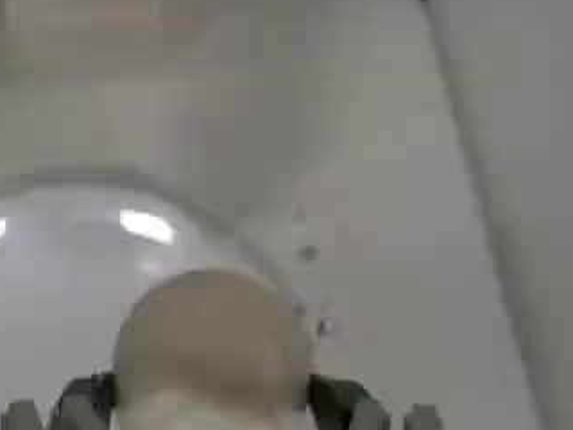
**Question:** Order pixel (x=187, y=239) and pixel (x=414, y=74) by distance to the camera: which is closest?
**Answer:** The closer one is pixel (x=187, y=239).

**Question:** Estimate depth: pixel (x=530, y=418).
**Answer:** That's 43.3 centimetres.

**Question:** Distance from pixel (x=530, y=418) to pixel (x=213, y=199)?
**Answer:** Around 26.6 centimetres, point to point.

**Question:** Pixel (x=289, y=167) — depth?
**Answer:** About 42.9 centimetres from the camera.

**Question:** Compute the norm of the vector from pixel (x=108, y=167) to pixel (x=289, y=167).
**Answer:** Just about 12.7 centimetres.

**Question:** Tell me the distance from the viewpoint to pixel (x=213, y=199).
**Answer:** The depth is 40.1 centimetres.

